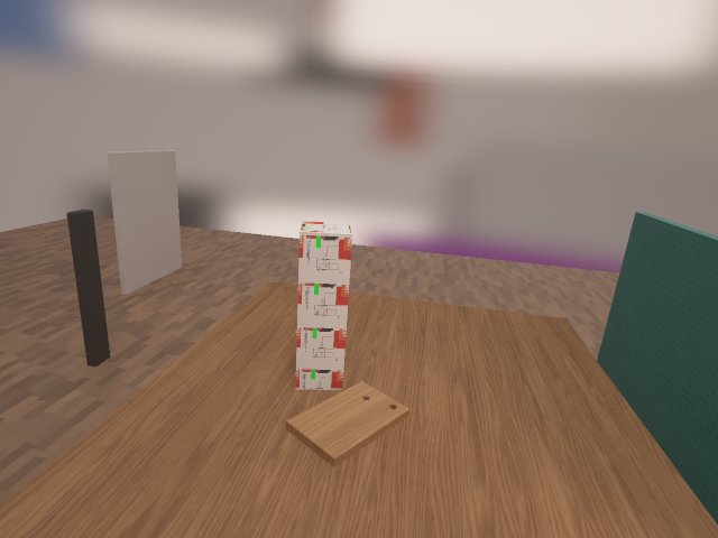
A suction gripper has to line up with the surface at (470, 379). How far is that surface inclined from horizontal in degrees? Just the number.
0
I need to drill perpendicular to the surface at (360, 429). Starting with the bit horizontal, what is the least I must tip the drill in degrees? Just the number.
90
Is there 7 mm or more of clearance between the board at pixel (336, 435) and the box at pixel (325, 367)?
Yes.
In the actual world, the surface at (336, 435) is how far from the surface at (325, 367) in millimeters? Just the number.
122
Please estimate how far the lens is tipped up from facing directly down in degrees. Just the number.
73
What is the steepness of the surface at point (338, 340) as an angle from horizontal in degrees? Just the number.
90
